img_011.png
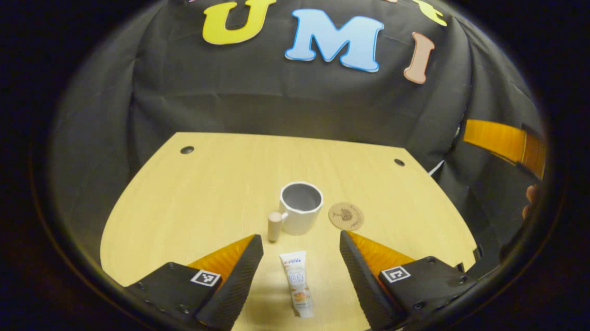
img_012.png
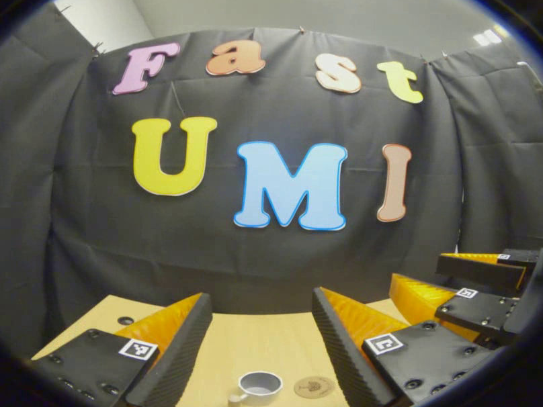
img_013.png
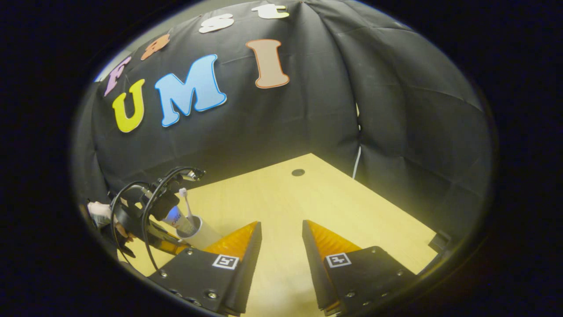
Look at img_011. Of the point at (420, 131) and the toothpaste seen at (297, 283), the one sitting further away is the point at (420, 131).
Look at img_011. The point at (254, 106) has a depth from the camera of twenty-seven inches.
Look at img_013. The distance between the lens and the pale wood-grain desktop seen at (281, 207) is fifteen inches.
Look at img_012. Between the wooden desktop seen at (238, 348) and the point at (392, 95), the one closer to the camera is the wooden desktop seen at (238, 348).
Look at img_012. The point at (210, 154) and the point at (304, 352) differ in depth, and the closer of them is the point at (304, 352).
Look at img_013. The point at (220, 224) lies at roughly fourteen inches from the camera.
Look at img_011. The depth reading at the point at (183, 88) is twenty-three inches.
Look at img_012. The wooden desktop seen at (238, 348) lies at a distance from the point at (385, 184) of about thirty-two inches.
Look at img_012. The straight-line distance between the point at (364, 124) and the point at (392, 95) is ten inches.
